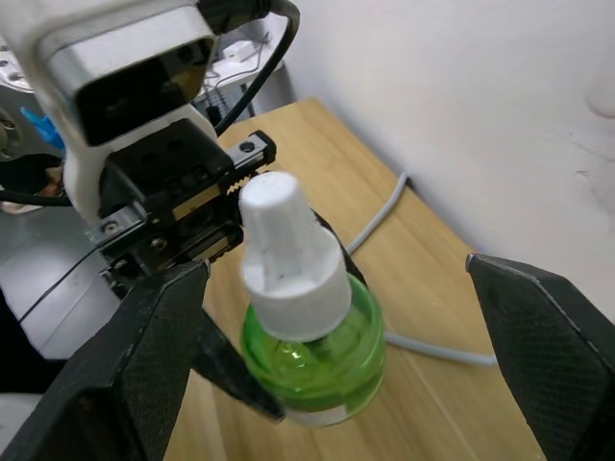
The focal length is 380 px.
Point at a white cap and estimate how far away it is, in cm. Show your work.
Position in the image: (295, 278)
Opposite edges: (262, 174), (317, 338)
Apparent size = √((317 − 262)² + (338 − 174)²) = 173 px
True size ≈ 5.0 cm
Depth = focal length × true size ÷ apparent size = 380 × 5.0 ÷ 173 = 11.0 cm
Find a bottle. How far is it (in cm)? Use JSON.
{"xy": [312, 338], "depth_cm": 11.2}
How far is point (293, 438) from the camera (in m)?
0.262
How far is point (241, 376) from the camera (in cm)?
13.3
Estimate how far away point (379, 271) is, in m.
0.351
